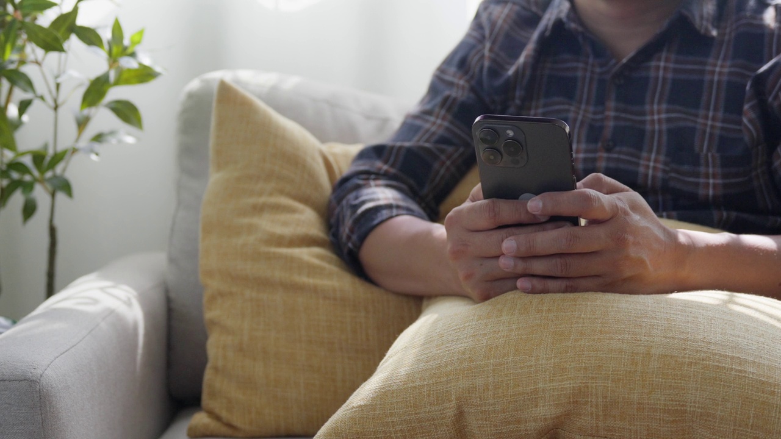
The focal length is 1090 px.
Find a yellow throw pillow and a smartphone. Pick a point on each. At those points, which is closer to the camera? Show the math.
Yellow throw pillow: pixel (281, 282), depth: about 108.7 cm
Smartphone: pixel (523, 157), depth: about 88.2 cm
Compare the depths: 88.2 < 108.7
Answer: smartphone
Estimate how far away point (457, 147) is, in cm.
119.3
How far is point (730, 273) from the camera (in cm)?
98.0
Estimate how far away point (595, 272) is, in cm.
90.5
